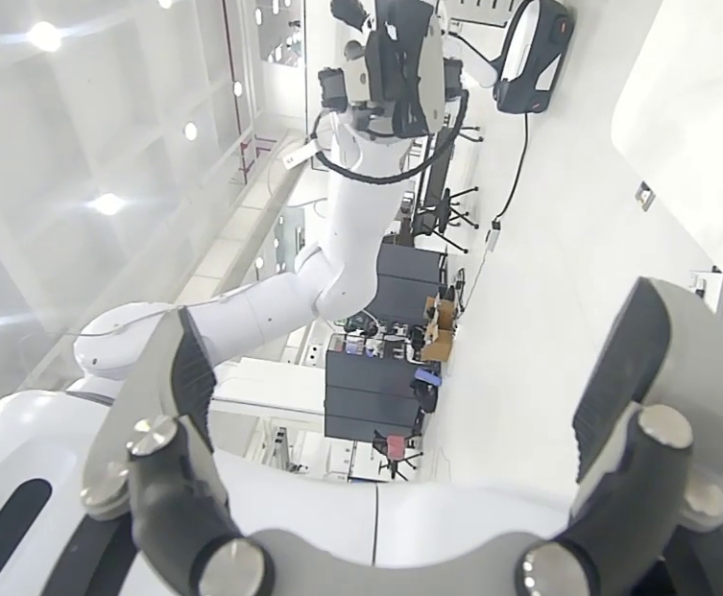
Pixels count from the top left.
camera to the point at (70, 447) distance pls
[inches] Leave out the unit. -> 15.3
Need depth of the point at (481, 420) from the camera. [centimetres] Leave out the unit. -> 321.9
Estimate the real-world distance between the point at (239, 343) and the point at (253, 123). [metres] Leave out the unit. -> 8.182
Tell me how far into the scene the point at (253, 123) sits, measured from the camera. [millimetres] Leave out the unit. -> 7849
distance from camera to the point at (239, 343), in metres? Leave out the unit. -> 0.567
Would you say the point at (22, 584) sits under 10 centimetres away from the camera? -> Nope.
